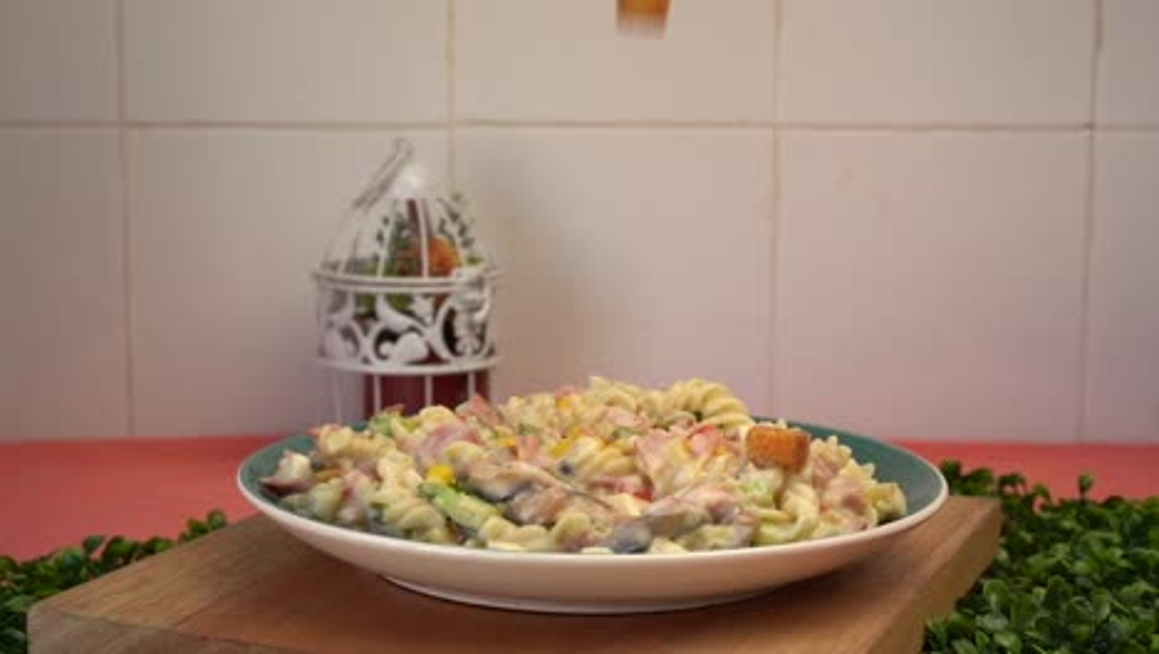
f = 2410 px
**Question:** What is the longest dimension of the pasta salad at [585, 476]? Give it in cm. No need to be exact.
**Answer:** 23

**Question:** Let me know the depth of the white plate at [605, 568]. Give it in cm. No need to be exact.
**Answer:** 81

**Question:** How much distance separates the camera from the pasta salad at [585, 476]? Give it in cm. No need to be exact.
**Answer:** 89

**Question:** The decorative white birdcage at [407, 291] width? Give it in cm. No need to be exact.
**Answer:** 10

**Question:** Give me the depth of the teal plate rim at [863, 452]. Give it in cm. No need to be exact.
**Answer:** 102

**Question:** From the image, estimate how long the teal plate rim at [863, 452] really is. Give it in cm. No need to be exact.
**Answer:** 28

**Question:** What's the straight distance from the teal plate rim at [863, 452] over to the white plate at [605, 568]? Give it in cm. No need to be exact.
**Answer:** 23

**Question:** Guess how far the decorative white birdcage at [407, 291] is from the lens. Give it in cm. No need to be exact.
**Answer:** 134

